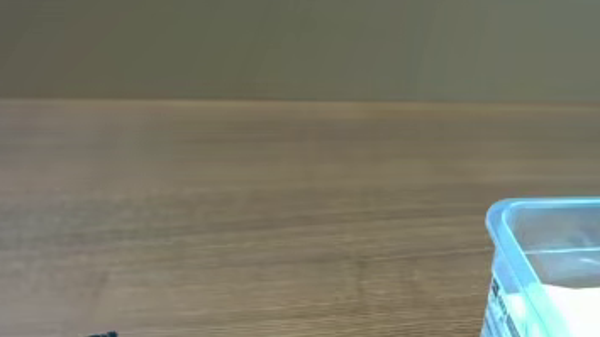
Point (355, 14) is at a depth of 58.0 cm.
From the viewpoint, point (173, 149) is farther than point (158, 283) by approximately 15.3 cm.
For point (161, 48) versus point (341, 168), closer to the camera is point (341, 168).
